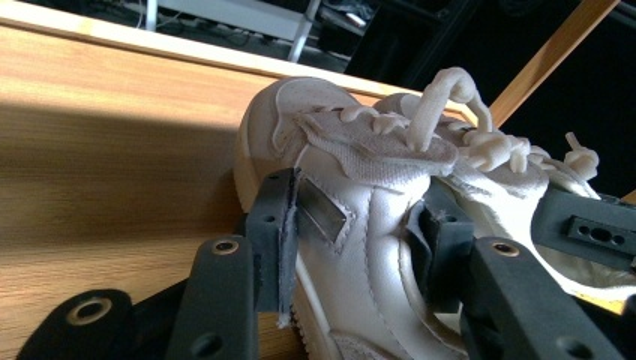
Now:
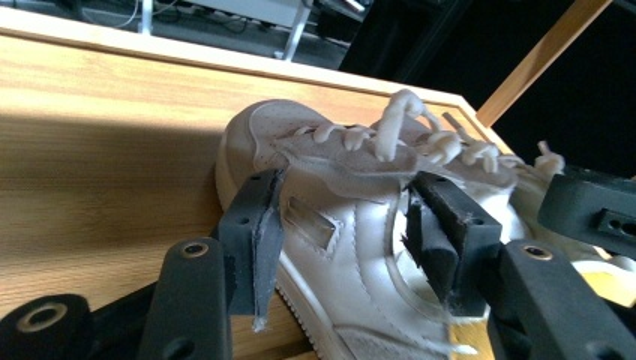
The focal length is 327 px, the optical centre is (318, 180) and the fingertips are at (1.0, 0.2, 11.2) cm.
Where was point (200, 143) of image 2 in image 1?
[191, 137]
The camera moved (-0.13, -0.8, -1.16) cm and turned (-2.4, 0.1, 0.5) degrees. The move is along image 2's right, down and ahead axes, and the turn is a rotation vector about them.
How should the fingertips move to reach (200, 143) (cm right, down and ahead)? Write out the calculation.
Same point in image 1: (191, 137)
Lens distortion: small
Corrected for the turn = (191, 137) rotated by (2.4, -0.1, -0.5) degrees = (189, 124)
Parallax in y = 124 - 143 = -19 px
Pixels from centre = 124 - 180 = -56 px
Depth = (focal length * move down - pixels from centre * move ahead) / parallax = (327 * (-0.8) - (-56) * (-1.16)) / (-19) = (-261.6 - 64.96) / (-19) = -326.56 / (-19) = 17.2 cm
Right of the camera = (x - centre x) * depth / focal length = (200 - 318) * 17.2 / 327 = -6.2 cm
Down from the camera = (y - centre y) * depth / focal length = (143 - 180) * 17.2 / 327 = -1.9 cm
Offset = (right, down, depth) - fingertips = (-6.2, -1.9, 17.2) - (1.0, 0.2, 11.2) = (-7.2, -2.1, 6.0) cm
Between the fingers? no
